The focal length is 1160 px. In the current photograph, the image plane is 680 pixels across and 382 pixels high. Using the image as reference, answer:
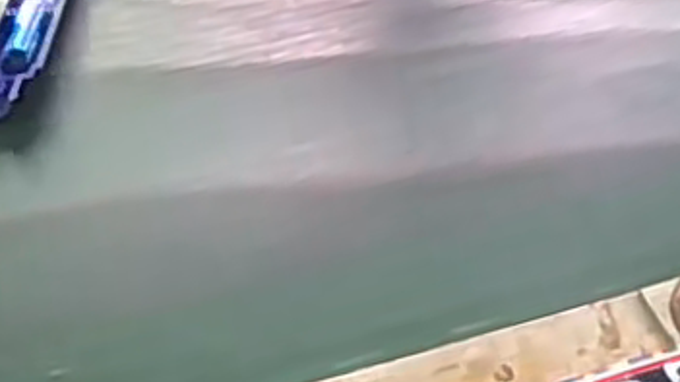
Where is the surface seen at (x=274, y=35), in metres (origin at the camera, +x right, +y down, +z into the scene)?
(-0.040, -0.093, 0.694)

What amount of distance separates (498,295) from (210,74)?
217mm

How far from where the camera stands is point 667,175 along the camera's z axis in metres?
0.580

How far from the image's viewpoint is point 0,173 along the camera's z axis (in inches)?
24.25

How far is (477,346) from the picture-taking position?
1.720ft

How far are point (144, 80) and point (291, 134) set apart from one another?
9.9 cm

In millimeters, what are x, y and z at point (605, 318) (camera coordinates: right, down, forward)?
(121, 58, 531)

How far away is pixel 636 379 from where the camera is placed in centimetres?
49.3

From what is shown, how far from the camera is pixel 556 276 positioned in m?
0.578

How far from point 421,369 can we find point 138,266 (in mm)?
145

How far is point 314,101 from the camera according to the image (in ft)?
2.139

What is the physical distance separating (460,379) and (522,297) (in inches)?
3.09

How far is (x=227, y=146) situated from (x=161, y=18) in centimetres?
12.6

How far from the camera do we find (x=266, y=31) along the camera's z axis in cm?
69.7

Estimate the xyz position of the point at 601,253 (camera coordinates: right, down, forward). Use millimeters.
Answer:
(130, 31, 580)

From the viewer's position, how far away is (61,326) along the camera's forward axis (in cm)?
54.8

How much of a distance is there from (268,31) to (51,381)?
259 millimetres

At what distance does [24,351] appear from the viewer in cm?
54.2
